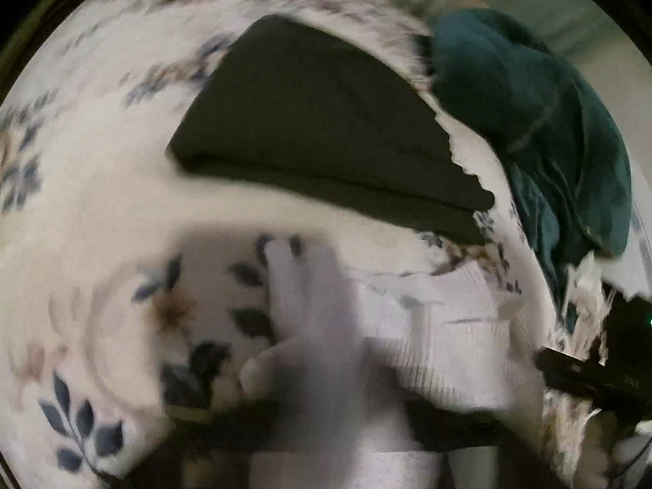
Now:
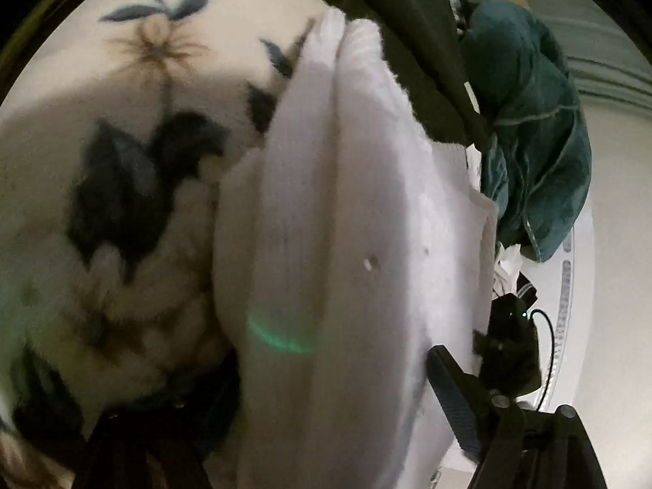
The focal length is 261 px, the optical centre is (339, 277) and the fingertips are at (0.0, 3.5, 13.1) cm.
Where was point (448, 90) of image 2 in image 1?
[422, 195]
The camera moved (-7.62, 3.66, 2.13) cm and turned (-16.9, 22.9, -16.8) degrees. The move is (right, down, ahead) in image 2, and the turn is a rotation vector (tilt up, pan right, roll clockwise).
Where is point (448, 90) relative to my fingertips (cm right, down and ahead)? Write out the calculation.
Match in image 1: (422, 195)
Lens distortion: too large to triangulate
Estimated depth ~ 15.6 cm
Right of the camera ~ 8.8 cm
Down from the camera ~ -15.0 cm
Offset = (right, down, depth) - fingertips = (8.8, -15.0, 15.6) - (0.0, 3.5, 13.1) = (8.8, -18.5, 2.5) cm
Would the fingertips close on that exact spot? no
